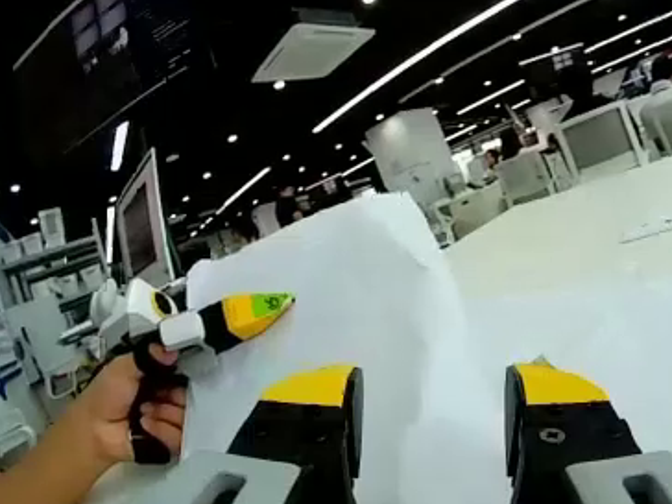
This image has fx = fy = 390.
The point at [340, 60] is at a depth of 3.56 meters.
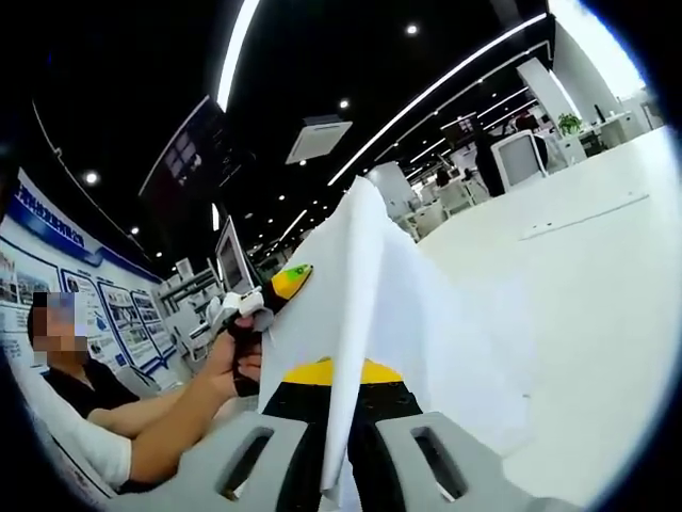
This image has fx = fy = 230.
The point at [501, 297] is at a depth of 0.21 meters.
